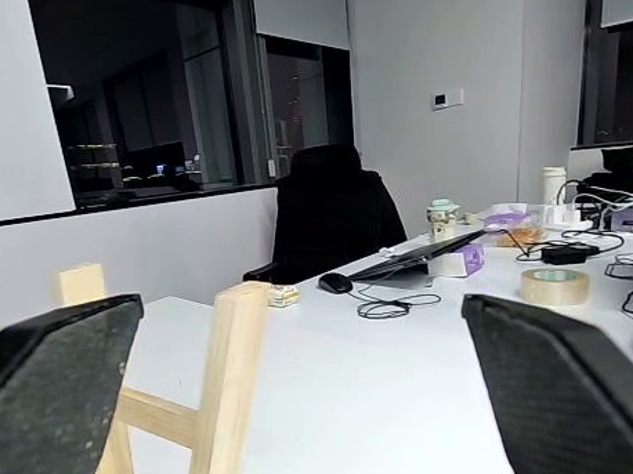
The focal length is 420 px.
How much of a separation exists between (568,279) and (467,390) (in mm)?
430

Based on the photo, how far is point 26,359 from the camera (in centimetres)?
6.1

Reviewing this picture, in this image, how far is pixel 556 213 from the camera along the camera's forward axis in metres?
1.352

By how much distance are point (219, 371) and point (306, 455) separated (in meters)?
0.238

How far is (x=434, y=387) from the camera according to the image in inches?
20.70

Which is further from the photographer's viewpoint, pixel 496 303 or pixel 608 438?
pixel 496 303

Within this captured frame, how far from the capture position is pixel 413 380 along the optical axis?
550 millimetres

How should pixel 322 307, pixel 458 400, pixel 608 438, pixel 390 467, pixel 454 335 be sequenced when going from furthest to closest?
pixel 322 307, pixel 454 335, pixel 458 400, pixel 390 467, pixel 608 438

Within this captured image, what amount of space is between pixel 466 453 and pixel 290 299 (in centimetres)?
55.1

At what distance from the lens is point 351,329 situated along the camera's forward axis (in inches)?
29.10

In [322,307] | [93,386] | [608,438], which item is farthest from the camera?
[322,307]

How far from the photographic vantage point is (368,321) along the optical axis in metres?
0.778

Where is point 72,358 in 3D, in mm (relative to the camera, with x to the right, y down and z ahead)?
(-42, 21, 71)

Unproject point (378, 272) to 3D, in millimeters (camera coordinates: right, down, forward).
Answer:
(147, 87, 1001)

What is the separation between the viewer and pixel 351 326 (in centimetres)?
75.4

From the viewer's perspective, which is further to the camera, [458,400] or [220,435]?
[458,400]

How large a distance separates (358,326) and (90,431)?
2.290ft

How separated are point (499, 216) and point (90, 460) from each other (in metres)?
1.469

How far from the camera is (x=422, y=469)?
38.6 cm

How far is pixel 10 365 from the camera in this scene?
0.194ft

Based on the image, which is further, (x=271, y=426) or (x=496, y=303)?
(x=271, y=426)

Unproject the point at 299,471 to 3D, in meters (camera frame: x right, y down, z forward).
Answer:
(-0.017, 0.235, 0.397)

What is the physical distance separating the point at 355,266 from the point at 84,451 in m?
1.129
